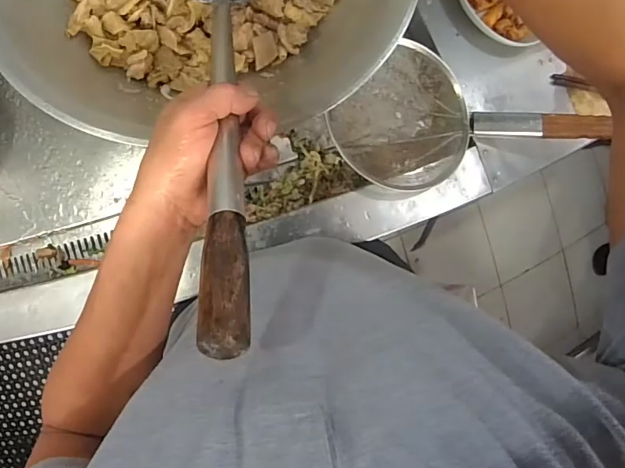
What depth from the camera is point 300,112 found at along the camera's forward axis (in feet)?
1.526

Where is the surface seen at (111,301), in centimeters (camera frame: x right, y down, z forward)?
(-14.2, 5.3, 32.7)

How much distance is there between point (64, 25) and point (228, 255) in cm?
45.4

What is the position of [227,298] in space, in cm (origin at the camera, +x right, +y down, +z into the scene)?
(-4.3, 3.3, 24.5)

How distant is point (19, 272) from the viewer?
2.217 ft

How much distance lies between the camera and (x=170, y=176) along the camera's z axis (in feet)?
1.003

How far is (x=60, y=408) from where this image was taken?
331 mm

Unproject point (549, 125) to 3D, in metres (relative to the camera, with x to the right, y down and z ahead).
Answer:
(0.382, -0.147, 0.685)

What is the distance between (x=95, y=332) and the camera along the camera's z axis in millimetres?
332

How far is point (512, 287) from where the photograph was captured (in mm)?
1616

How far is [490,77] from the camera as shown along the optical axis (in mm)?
740

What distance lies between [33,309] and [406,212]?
1.879 feet

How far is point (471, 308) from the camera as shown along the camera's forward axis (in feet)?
0.967

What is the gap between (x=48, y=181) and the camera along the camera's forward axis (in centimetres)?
68.3
